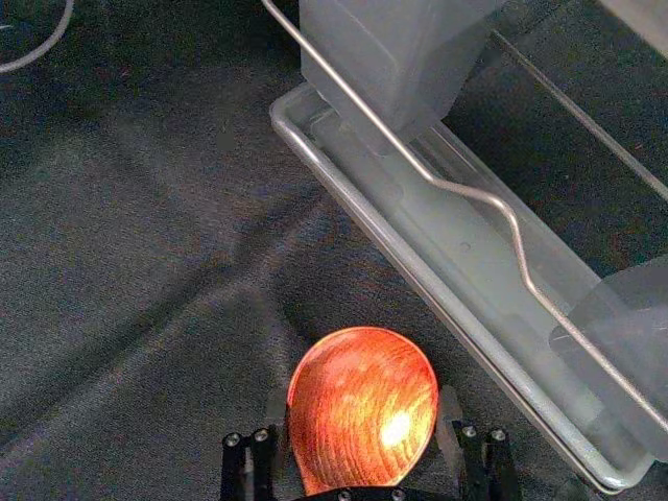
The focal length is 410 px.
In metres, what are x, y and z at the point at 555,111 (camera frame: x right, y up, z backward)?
(0.134, 0.084, -0.245)

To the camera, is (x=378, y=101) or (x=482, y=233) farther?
(x=482, y=233)

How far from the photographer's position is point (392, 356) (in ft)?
0.546

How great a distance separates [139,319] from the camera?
0.199 metres

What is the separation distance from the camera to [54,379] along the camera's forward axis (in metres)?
0.192

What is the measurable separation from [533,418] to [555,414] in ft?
0.035

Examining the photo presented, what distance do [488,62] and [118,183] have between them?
23.1 centimetres

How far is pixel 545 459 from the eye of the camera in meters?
0.187

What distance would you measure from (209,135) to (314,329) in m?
0.119

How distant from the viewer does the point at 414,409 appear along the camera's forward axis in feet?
0.543

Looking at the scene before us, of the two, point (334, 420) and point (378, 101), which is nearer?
point (378, 101)

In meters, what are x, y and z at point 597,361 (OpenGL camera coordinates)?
(0.085, -0.035, -0.130)

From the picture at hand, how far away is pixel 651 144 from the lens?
0.243 metres

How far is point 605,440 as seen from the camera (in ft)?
0.566

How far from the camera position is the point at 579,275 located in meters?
0.207

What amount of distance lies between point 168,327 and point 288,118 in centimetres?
12.0

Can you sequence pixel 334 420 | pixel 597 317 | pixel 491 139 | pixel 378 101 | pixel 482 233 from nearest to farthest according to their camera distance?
pixel 597 317 → pixel 378 101 → pixel 334 420 → pixel 482 233 → pixel 491 139

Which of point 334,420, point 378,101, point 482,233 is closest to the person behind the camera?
point 378,101

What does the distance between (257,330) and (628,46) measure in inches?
11.35

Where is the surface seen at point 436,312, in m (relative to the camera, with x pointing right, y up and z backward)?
(0.050, -0.030, -0.199)

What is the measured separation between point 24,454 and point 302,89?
21.6 centimetres

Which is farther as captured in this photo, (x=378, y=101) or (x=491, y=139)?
(x=491, y=139)

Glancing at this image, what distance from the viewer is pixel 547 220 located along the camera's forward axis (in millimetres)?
223
